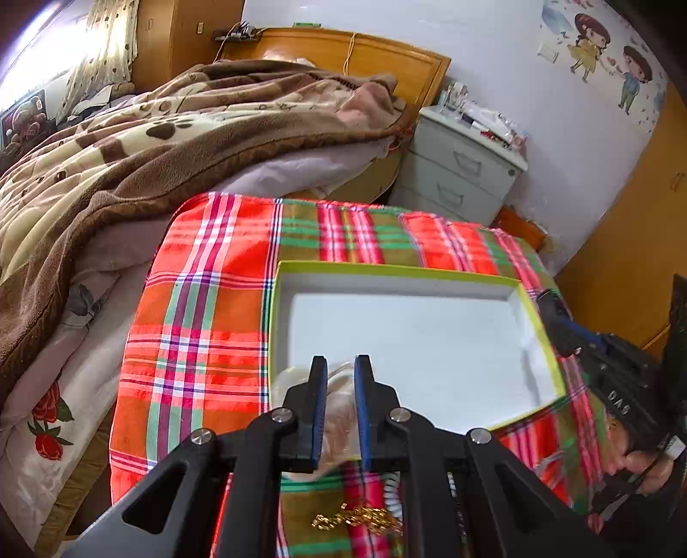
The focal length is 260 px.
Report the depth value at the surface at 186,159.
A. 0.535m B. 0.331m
B
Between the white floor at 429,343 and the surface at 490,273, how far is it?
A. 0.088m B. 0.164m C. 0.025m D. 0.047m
B
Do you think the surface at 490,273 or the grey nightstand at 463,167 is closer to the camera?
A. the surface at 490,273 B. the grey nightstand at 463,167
A
